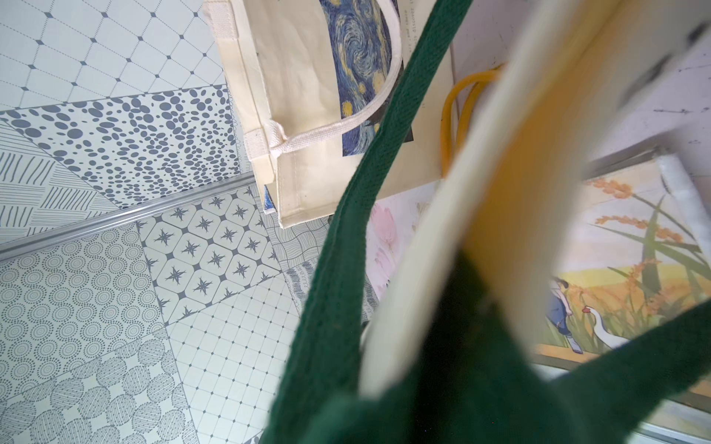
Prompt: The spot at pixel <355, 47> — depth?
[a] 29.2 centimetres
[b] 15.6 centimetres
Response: a

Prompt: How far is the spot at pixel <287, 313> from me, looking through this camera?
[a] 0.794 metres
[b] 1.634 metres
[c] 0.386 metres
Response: a

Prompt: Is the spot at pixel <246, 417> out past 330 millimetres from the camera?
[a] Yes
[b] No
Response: a

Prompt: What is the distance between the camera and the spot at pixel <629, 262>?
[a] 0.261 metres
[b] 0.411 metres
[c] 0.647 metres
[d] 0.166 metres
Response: a

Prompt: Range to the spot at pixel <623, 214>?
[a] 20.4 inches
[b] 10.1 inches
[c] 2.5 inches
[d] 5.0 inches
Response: b

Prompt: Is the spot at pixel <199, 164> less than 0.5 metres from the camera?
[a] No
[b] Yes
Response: a

